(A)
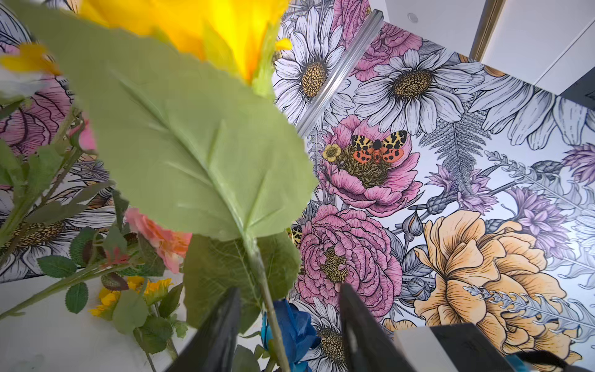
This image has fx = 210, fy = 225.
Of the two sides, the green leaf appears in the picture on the left.
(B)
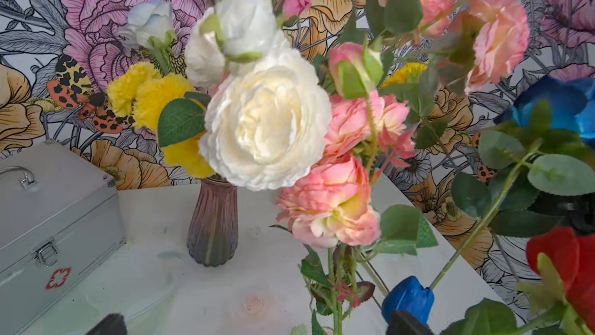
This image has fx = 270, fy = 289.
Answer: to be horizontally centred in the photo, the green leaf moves left.
